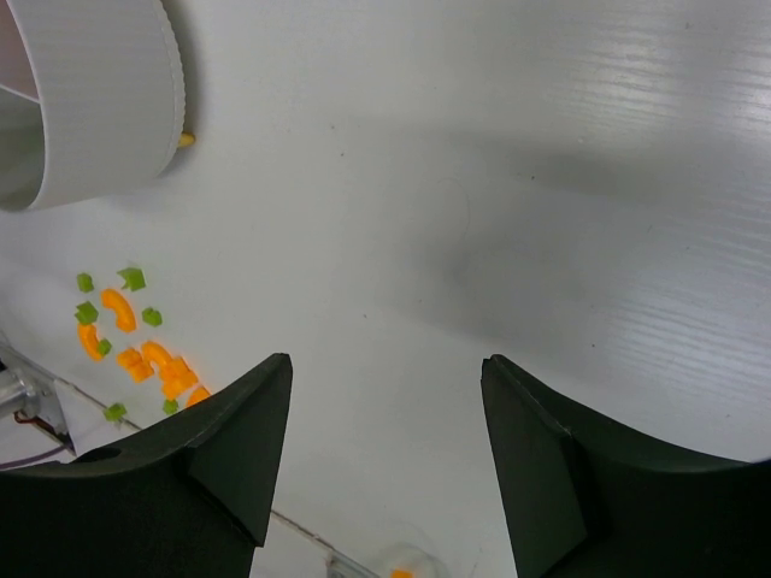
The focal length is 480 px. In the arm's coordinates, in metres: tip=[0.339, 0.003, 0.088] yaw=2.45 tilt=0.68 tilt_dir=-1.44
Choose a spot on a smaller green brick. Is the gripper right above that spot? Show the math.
Smaller green brick: at (84, 279)
Going straight down, the gripper lands at: (496, 264)
Gap right in the picture ~ -0.386 m
Gap up in the picture ~ -0.081 m
Picture right, in the arm's axes = (cos(yaw), sin(yaw)) = (cos(2.45), sin(2.45)) = (-0.770, 0.638)
Picture up, in the arm's axes = (-sin(yaw), cos(yaw)) = (-0.638, -0.770)
Move = gap right * picture right + gap up * picture up = -0.386 * (-0.770, 0.638) + (-0.081) * (-0.638, -0.770) = (0.349, -0.184) m
New position = tip + move = (0.339, 0.003) + (0.349, -0.184) = (0.688, -0.181) m
Distance to move = sqrt(0.349**2 + (-0.184)**2) = 0.395 m
Lined up (within 0.02 m)? 0.395 >= 0.02, so no
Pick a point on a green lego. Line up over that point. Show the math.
Green lego: at (133, 276)
Going straight down, the gripper lands at: (496, 264)
Gap right in the picture ~ -0.300 m
Gap up in the picture ~ -0.061 m
Picture right, in the arm's axes = (cos(yaw), sin(yaw)) = (cos(2.45), sin(2.45)) = (-0.770, 0.638)
Picture up, in the arm's axes = (-sin(yaw), cos(yaw)) = (-0.638, -0.770)
Move = gap right * picture right + gap up * picture up = -0.300 * (-0.770, 0.638) + (-0.061) * (-0.638, -0.770) = (0.270, -0.144) m
New position = tip + move = (0.339, 0.003) + (0.270, -0.144) = (0.609, -0.141) m
Distance to move = sqrt(0.270**2 + (-0.144)**2) = 0.306 m
Lined up before moving (within 0.02 m)? 0.306 >= 0.02, so no
